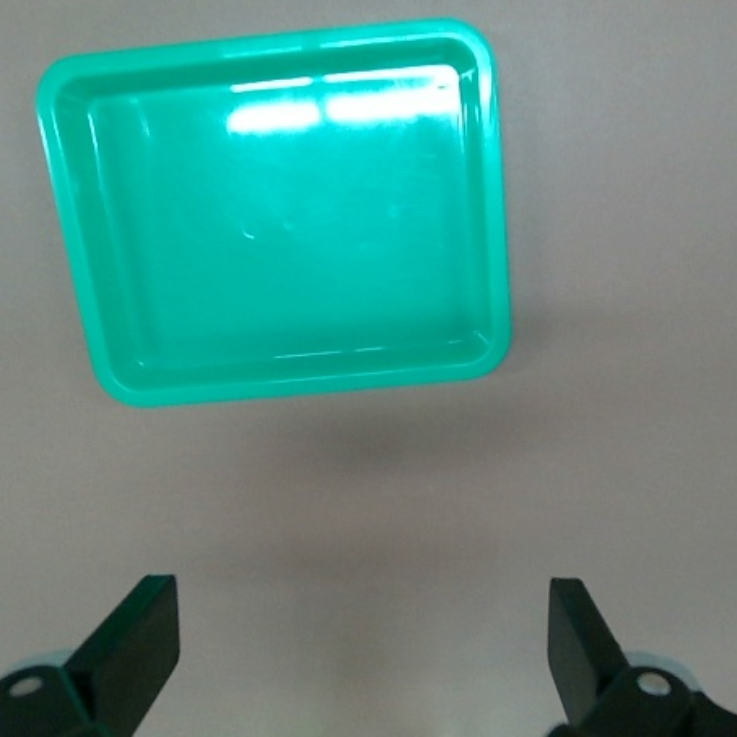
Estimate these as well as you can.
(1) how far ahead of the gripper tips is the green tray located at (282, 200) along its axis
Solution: The green tray located at (282, 200): 34.2 cm.
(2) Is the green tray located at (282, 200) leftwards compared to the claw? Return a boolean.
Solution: true
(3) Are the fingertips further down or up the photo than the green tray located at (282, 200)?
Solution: In the photo, the fingertips appear further down.
